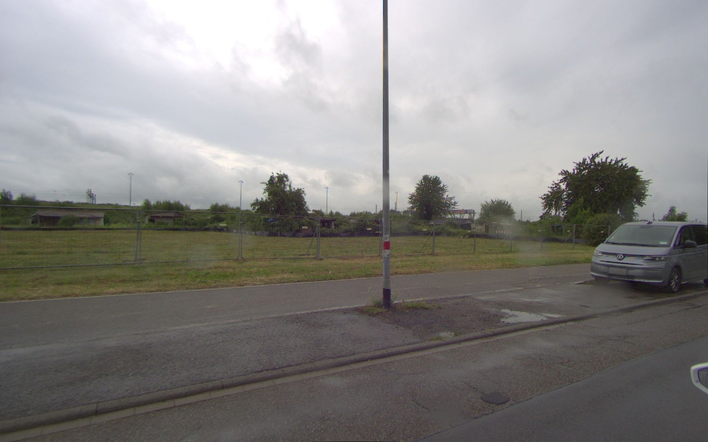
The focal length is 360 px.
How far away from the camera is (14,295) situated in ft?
22.9

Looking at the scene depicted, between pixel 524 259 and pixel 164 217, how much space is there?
65.7 m

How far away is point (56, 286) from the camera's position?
8.05 metres

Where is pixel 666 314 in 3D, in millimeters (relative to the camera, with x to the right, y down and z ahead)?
(5897, 1662, 6912)

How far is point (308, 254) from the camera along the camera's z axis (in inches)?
668

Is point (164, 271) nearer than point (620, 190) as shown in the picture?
Yes

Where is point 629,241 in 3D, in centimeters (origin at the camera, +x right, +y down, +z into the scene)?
(744, 47, 989)

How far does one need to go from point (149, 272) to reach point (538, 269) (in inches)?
501

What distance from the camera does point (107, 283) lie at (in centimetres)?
864

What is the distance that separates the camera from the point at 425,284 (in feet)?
30.8

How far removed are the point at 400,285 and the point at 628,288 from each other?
20.4 ft

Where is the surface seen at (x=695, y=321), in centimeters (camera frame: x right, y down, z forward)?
(587, 162, 629)

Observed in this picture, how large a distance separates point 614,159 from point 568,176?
5973mm

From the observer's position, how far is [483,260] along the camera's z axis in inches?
582

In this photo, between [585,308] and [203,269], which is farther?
[203,269]

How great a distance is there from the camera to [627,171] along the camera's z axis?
163 feet

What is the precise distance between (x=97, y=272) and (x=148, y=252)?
6.39 m

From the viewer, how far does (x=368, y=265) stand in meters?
13.0

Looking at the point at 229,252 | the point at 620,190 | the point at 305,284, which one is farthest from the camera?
the point at 620,190

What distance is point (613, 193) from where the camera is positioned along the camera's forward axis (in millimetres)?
49238

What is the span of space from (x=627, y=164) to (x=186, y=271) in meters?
60.0

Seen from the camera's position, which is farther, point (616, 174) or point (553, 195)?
point (553, 195)

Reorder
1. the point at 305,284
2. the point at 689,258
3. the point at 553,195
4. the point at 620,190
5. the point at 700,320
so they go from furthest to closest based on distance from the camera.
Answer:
the point at 553,195
the point at 620,190
the point at 689,258
the point at 305,284
the point at 700,320
